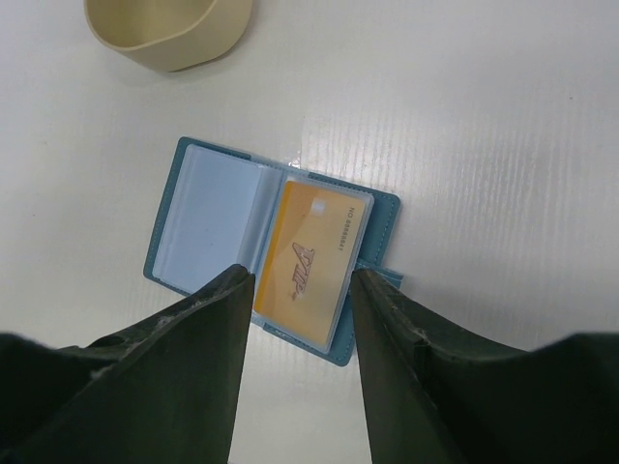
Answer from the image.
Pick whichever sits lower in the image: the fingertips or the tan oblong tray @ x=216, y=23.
the fingertips
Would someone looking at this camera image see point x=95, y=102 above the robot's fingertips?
yes
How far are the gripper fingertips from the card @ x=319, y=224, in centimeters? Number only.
7
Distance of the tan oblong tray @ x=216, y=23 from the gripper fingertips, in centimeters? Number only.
17
